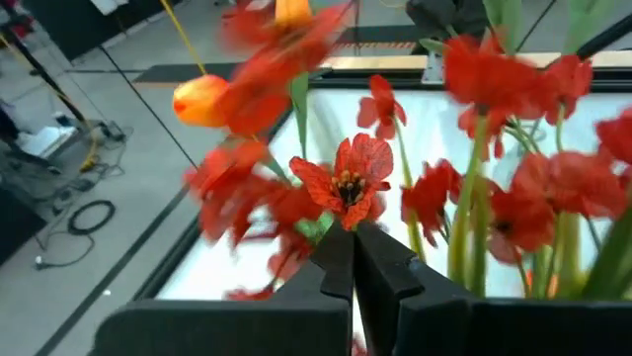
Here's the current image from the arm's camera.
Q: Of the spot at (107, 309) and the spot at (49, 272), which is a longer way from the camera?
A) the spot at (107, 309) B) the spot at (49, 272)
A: B)
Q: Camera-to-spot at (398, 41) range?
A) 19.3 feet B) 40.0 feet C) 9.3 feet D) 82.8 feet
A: C)
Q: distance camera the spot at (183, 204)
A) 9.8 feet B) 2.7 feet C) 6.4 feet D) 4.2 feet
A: C)
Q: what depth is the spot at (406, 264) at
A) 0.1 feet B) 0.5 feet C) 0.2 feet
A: C)
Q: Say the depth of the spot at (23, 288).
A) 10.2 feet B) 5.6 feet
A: B)
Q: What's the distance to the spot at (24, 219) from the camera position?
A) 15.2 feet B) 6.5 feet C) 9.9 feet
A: B)
